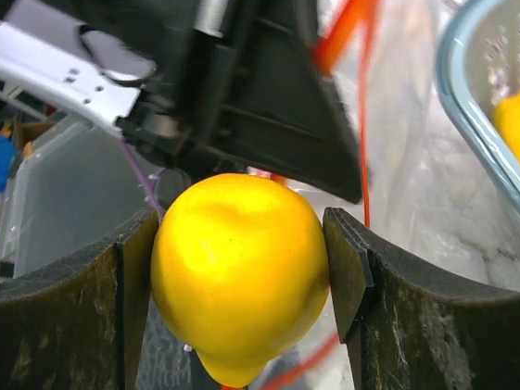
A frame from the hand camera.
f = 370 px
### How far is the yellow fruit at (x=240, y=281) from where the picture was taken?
11.1 cm

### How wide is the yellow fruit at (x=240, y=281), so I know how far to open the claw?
6.4 cm

